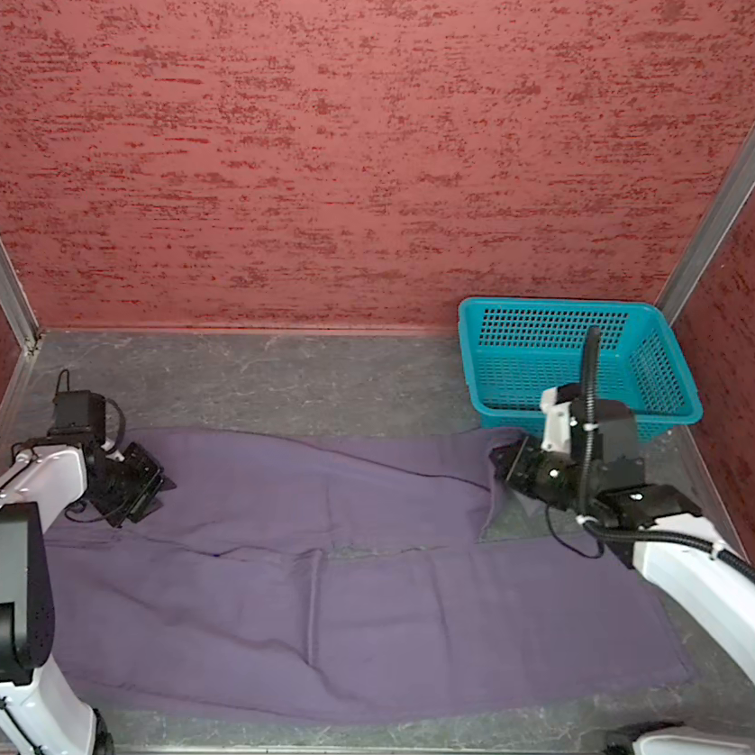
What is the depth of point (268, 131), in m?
0.949
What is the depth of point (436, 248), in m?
1.124
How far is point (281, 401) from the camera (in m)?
1.139
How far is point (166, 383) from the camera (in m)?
1.167
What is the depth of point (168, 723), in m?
0.810
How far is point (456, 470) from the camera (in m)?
1.028
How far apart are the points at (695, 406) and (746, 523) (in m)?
0.201
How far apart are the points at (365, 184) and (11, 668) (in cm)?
81.5
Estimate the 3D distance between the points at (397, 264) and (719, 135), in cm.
51.2
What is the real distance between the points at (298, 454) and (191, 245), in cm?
40.4
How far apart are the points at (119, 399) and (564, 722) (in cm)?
83.1
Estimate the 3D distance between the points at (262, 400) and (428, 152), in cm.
48.2
